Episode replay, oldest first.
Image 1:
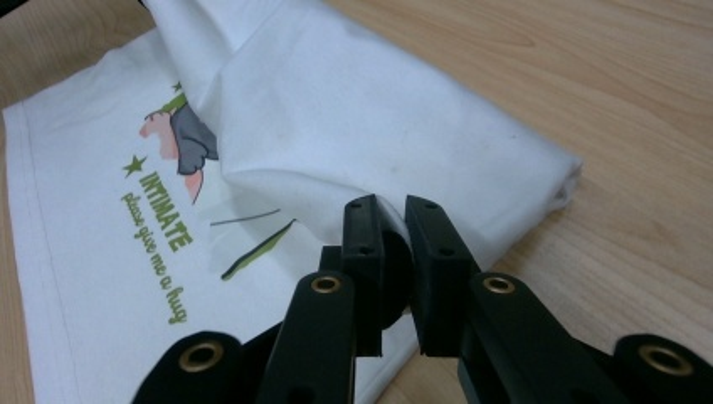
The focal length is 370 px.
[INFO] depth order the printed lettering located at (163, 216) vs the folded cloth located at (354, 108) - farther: The printed lettering.
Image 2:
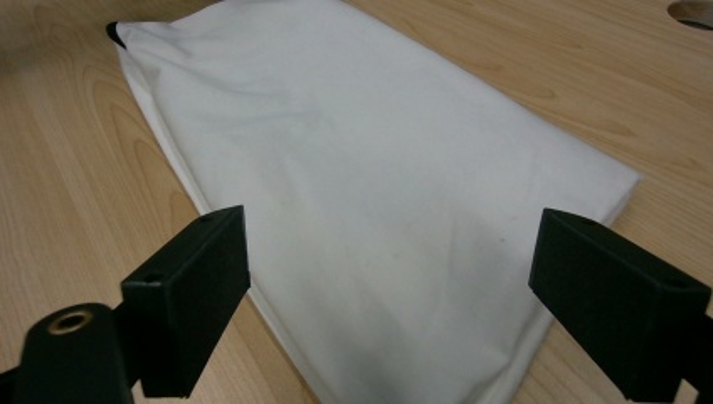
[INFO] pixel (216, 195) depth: 20.0 centimeters.
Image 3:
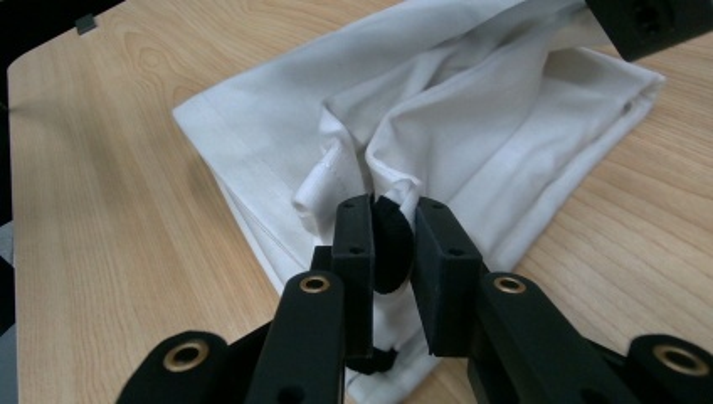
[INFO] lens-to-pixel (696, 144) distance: 14.5 centimeters.
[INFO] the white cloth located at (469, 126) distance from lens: 16.1 centimeters.
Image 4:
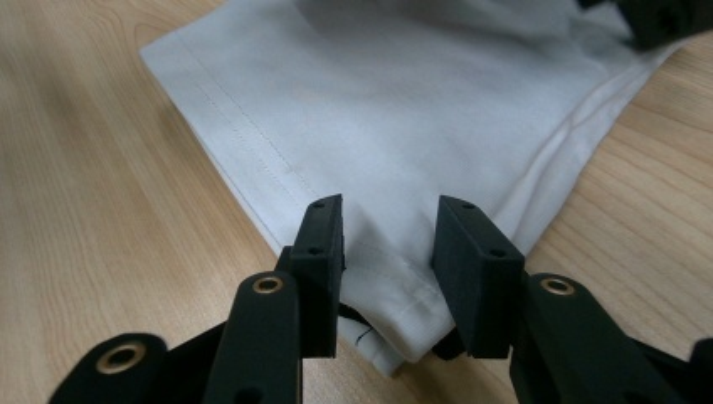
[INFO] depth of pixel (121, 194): 16.7 centimeters.
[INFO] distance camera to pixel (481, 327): 7.2 centimeters.
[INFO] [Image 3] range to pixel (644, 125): 15.4 centimeters.
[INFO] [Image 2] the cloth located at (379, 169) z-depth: 20.4 centimeters.
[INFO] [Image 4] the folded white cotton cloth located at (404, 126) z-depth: 14.6 centimeters.
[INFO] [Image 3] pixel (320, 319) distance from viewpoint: 6.1 centimeters.
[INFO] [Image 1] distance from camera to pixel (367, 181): 14.2 centimeters.
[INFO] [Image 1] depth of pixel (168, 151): 22.7 centimeters.
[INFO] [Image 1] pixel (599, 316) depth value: 12.9 centimeters.
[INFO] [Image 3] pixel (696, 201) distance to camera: 13.2 centimeters.
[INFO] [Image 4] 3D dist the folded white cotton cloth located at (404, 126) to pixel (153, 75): 15.1 centimeters.
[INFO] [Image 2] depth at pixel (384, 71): 23.4 centimeters.
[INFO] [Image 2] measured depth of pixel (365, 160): 20.7 centimeters.
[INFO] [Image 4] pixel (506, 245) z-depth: 7.3 centimeters.
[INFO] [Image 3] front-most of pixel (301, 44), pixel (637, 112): Pixel (637, 112).
